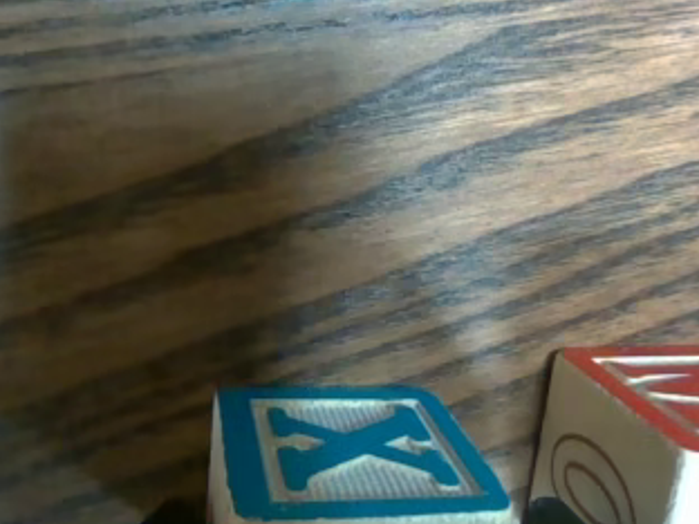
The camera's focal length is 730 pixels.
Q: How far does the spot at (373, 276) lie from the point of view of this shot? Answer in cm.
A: Approx. 9 centimeters
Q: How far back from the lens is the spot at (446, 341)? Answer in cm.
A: Approx. 10 centimeters
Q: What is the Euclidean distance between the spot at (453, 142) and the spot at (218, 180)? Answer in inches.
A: Approx. 1 inch
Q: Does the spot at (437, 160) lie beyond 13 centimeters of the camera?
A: No
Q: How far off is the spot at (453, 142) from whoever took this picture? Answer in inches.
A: Approx. 4 inches
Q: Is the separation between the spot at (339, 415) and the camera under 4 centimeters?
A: No
